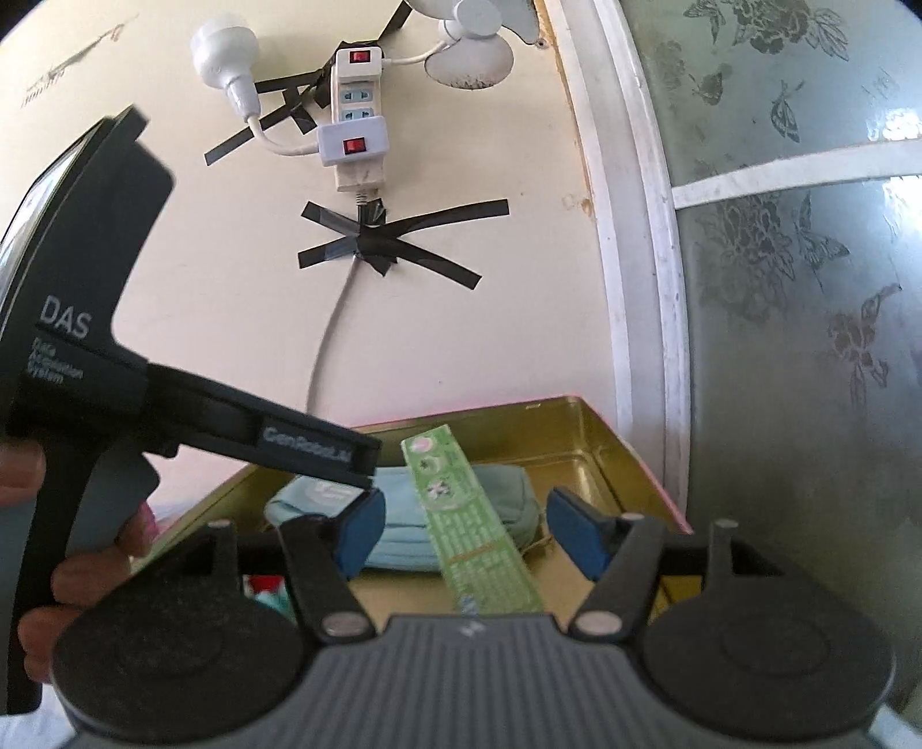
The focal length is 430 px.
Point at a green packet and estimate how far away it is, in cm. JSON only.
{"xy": [482, 565], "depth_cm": 21.2}
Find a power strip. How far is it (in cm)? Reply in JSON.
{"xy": [356, 71], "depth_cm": 32.4}
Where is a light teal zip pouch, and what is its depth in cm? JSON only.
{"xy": [404, 547], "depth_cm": 28.3}
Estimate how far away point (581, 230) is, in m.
0.461
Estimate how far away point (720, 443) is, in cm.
39.9
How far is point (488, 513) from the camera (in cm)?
24.6
